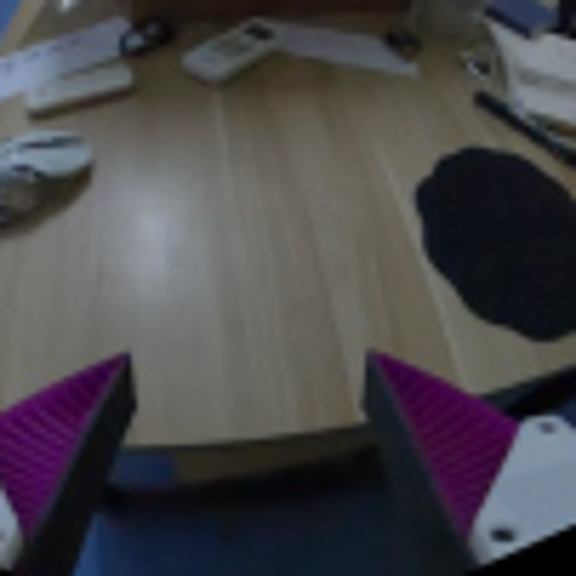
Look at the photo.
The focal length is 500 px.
The worktop located at (259,248): less than 260 millimeters from camera?
No.

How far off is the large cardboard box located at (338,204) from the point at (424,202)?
I can't spot any large cardboard box.

